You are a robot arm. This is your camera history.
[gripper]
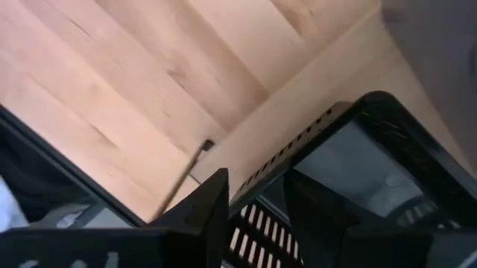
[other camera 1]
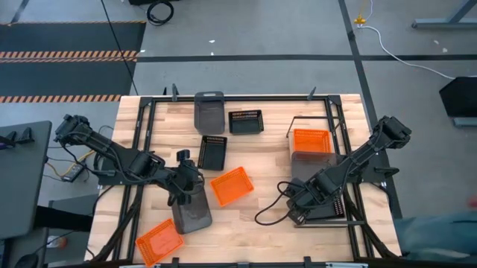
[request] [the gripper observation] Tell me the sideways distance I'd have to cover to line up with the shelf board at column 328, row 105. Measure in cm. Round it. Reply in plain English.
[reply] 4 cm to the right to line up with the shelf board at column 328, row 105.
